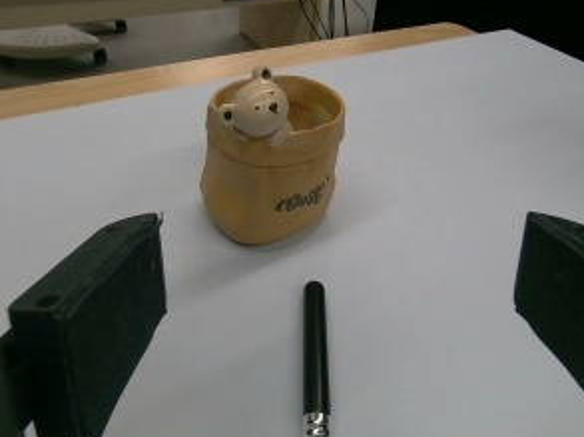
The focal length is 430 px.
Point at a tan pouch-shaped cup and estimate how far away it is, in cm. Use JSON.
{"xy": [268, 184], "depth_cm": 23.5}
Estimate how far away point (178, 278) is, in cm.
24.2
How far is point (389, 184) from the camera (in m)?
0.326
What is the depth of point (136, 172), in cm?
30.9
